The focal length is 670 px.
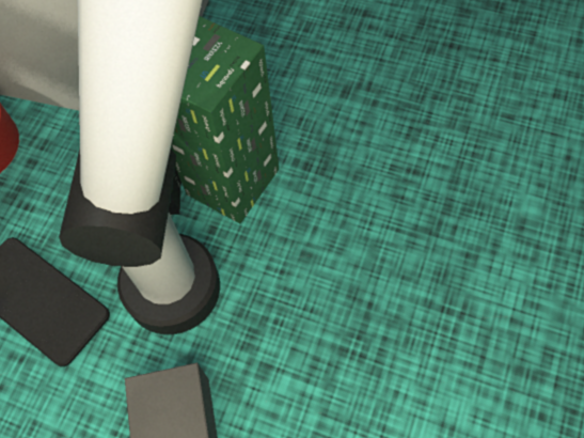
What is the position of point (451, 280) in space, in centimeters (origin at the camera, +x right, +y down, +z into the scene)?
(15.0, 5.8, 63.8)

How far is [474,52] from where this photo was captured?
756 mm

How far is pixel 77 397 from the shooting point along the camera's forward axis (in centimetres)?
60.4

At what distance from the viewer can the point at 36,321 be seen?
0.629 m

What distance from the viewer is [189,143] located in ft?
1.886

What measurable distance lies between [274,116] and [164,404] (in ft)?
1.097

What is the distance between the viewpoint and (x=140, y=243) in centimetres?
45.3

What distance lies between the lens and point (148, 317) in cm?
59.8

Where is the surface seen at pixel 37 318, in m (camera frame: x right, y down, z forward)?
(-0.241, 0.095, 0.630)

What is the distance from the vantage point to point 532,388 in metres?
0.590

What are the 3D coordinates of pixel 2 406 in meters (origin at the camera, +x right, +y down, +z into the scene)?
(-0.263, 0.170, 0.603)

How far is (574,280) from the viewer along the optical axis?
24.88 inches

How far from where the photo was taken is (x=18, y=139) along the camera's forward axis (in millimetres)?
731
